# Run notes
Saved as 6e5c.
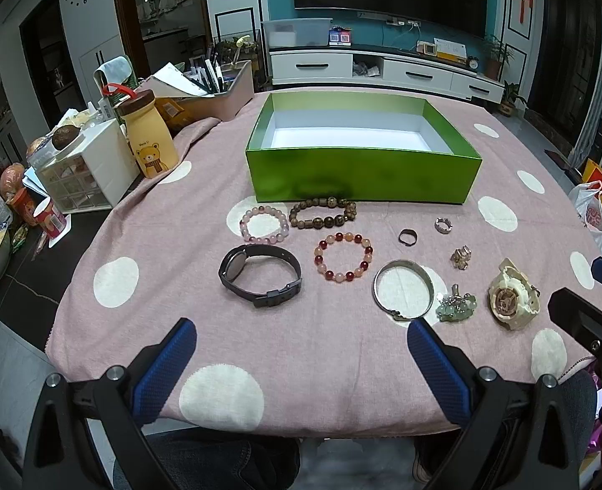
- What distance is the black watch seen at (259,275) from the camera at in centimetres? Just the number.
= 24
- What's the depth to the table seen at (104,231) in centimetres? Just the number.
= 27
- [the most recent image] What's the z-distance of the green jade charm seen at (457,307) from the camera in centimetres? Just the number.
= 20
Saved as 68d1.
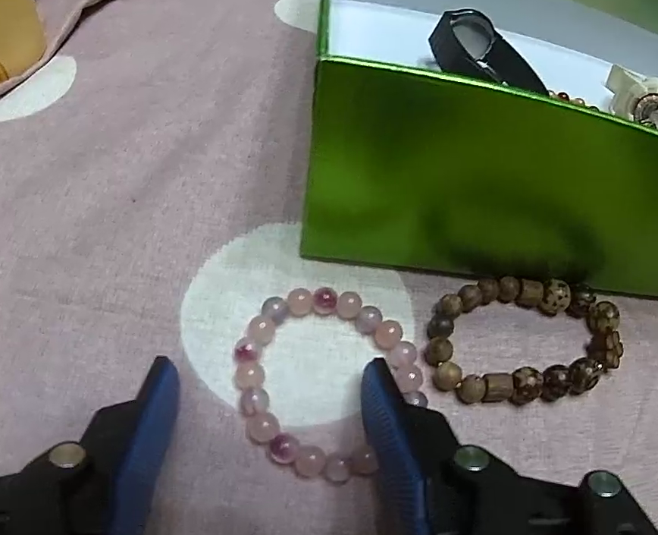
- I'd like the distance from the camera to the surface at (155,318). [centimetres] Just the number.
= 13
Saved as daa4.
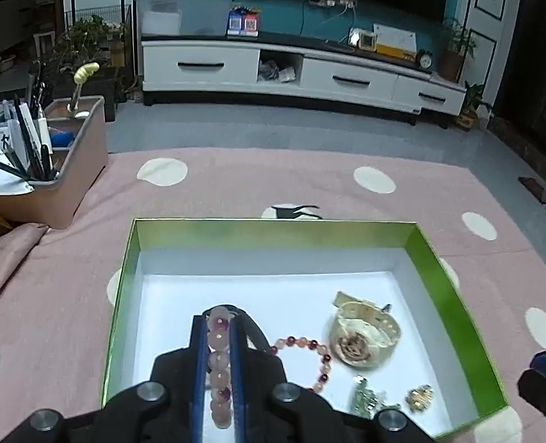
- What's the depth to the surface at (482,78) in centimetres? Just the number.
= 223
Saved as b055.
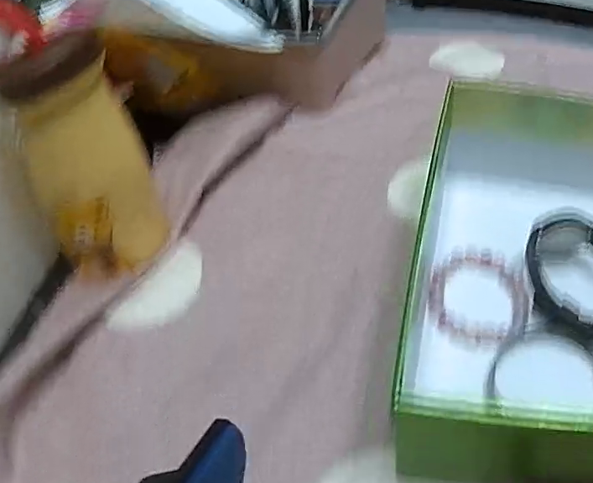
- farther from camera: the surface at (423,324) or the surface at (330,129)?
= surface at (330,129)
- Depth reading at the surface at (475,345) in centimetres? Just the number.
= 23
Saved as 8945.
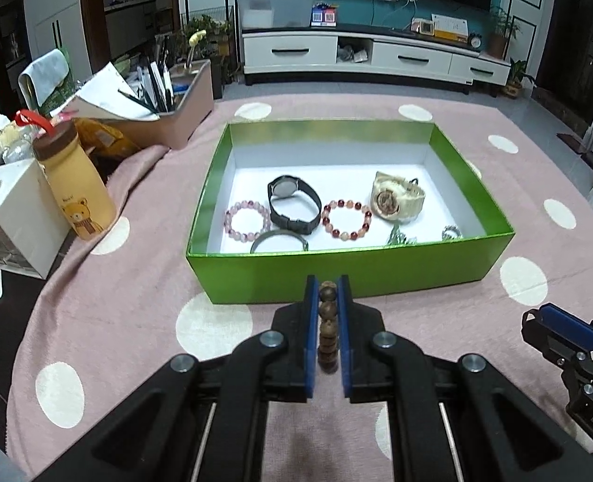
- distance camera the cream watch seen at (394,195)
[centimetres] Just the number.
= 29
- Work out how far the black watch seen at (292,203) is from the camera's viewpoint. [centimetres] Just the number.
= 34
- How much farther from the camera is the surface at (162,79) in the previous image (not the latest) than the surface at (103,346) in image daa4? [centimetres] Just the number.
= 10
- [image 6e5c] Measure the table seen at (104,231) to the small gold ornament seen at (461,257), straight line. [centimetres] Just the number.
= 43
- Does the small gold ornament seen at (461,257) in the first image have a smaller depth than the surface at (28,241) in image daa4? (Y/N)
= Y
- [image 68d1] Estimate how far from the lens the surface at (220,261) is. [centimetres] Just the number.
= 15
